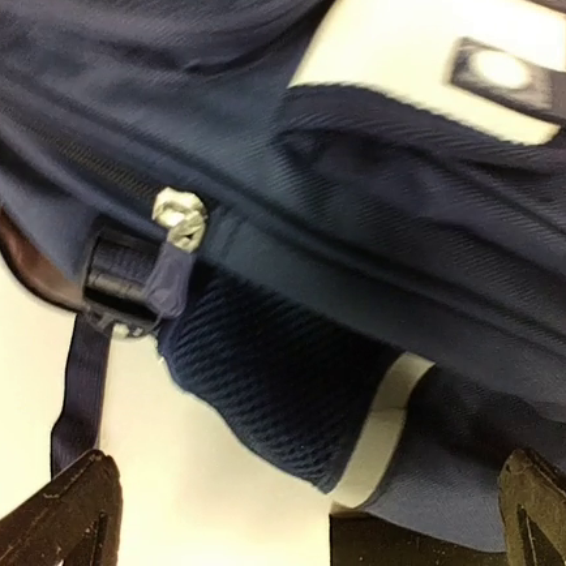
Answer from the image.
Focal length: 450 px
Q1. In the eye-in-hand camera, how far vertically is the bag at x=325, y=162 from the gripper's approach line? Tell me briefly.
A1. Nudge it 62 millimetres up.

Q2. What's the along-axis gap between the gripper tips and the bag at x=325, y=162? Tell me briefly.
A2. The bag at x=325, y=162: 35 millimetres.

